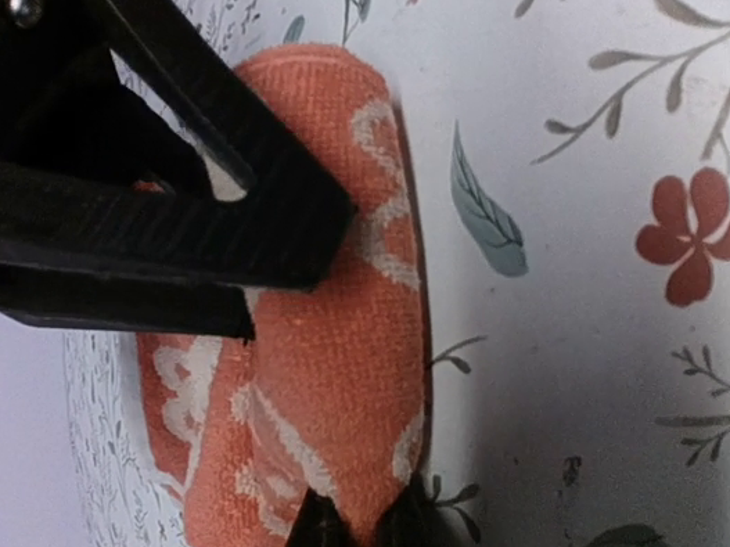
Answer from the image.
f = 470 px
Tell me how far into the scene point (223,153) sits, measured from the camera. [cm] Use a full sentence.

The estimated depth of point (223,153) from the camera is 6.7 centimetres.

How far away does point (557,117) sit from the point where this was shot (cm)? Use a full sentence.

The distance from the camera to point (557,117) comes out to 7.3 centimetres.

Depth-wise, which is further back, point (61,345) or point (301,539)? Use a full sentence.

Of point (61,345) and point (301,539), the one sitting further away is point (61,345).

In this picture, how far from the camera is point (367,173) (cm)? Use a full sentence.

Point (367,173) appears at a camera distance of 8.4 centimetres.

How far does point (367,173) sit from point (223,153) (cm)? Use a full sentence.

Point (367,173) lies at a distance from point (223,153) of about 2.8 centimetres.

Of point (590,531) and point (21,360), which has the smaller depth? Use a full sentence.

Between point (590,531) and point (21,360), the one closer to the camera is point (590,531).

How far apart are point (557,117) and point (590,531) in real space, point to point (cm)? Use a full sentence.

The direct distance between point (557,117) and point (590,531) works out to 7.0 centimetres.

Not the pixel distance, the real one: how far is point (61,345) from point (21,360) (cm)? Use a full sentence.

The distance from point (61,345) to point (21,360) is 6.0 centimetres.

